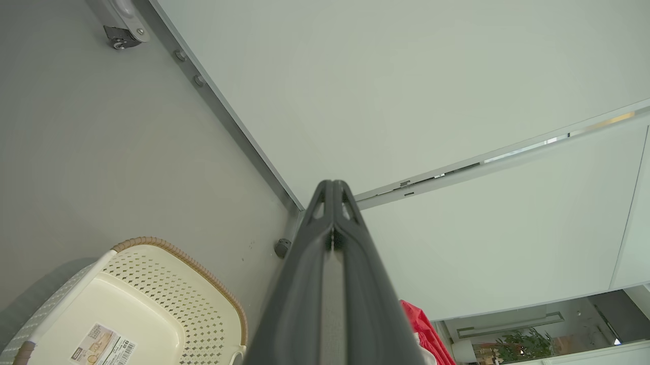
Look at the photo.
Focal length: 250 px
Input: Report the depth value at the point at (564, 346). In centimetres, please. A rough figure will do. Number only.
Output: 370
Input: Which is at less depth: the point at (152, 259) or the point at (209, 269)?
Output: point at (152, 259)
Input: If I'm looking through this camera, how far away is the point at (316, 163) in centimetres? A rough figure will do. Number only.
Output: 87
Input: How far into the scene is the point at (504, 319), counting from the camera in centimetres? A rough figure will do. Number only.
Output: 392
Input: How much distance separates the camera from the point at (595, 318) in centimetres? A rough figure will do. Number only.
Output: 355
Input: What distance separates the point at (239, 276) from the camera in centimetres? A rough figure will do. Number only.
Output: 69
